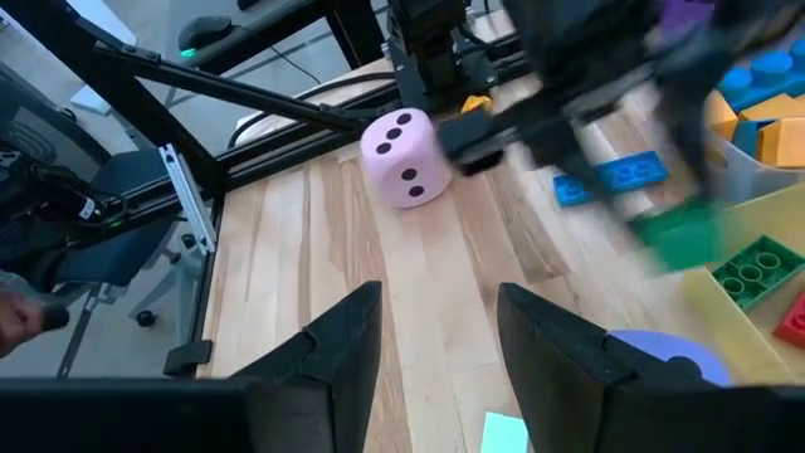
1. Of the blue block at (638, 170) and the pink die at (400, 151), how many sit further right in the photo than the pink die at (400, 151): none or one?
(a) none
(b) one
(b) one
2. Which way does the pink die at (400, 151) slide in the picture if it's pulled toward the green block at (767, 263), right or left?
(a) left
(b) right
(b) right
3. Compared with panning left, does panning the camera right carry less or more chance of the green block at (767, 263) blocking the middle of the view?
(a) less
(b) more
(b) more
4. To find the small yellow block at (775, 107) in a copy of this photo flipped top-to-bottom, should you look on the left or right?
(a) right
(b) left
(a) right
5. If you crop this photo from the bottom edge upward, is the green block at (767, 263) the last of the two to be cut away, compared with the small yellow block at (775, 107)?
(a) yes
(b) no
(b) no
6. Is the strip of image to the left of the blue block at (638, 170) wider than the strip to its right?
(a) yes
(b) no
(a) yes
